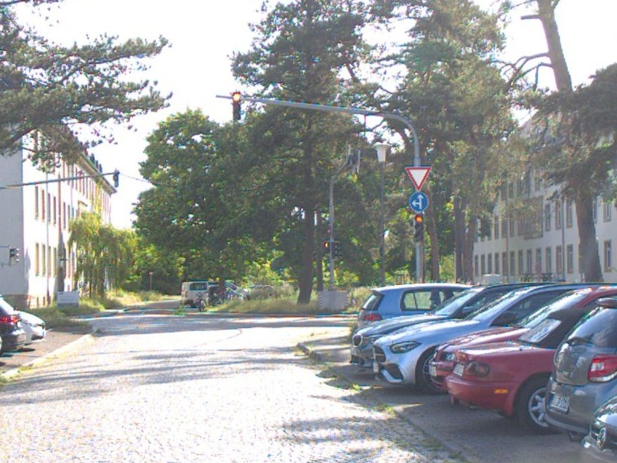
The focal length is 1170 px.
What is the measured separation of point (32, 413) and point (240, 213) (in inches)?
2037

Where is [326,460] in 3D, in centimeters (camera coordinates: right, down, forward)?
(16, 195, 1045)

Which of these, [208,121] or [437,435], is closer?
[437,435]

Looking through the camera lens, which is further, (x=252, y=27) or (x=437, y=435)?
(x=252, y=27)

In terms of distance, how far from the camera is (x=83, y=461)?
400 inches

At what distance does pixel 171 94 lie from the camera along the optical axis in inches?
1604

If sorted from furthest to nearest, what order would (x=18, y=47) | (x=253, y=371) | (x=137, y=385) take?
1. (x=18, y=47)
2. (x=253, y=371)
3. (x=137, y=385)

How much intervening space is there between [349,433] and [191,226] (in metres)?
65.8

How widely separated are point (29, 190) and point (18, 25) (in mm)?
27585

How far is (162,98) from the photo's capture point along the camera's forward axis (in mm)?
40836

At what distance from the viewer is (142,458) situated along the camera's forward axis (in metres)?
10.3

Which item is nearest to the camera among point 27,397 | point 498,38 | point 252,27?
point 27,397

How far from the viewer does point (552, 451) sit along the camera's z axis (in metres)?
11.1

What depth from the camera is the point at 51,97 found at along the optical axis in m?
37.2

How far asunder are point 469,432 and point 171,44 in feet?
107

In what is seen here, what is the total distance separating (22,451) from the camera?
10932 millimetres

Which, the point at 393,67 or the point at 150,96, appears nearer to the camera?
the point at 150,96

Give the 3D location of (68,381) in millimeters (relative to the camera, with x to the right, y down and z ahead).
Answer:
(-3945, 2352, 19101)

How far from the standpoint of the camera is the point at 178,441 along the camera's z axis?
1135 centimetres

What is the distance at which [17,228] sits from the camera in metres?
69.0

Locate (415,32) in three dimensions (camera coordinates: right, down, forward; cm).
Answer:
(554, -984, 6165)

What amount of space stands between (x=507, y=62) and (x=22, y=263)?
3691cm

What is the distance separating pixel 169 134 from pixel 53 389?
62.6 metres
